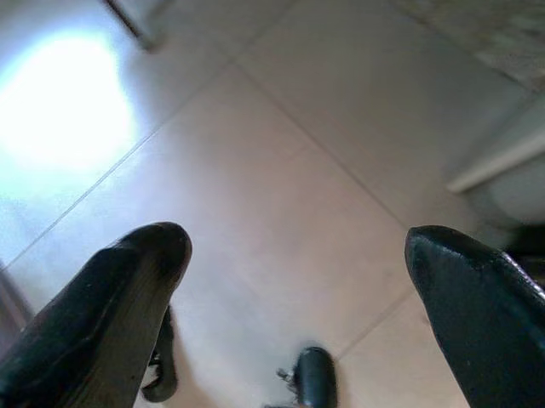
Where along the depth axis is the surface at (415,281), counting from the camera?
9.7 centimeters
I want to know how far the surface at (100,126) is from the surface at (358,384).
75.8 centimeters
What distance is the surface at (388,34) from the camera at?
82.5 centimeters
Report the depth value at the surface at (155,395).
60.5 centimeters
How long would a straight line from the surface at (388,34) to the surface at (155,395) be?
91.4 centimeters
